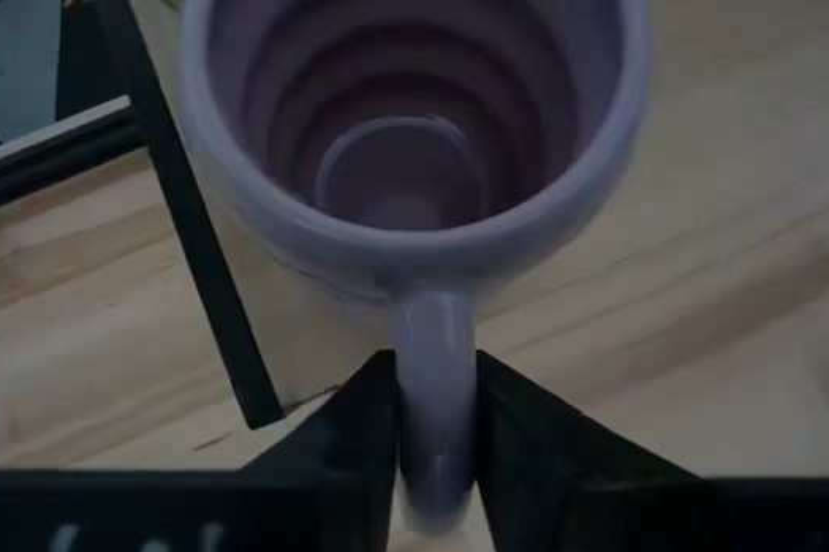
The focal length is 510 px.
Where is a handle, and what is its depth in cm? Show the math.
Position in the image: (435, 315)
Edges: (432, 291), (439, 531)
Size in pixels = √((439 - 432)² + (531 - 291)²) = 240 px
Actual size ≈ 4.5 cm
Distance = focal length × actual size / size in pixels = 510 × 4.5 / 240 = 9.6 cm
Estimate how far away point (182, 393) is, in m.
0.327
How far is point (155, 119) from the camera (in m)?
0.162
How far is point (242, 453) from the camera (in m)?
0.321
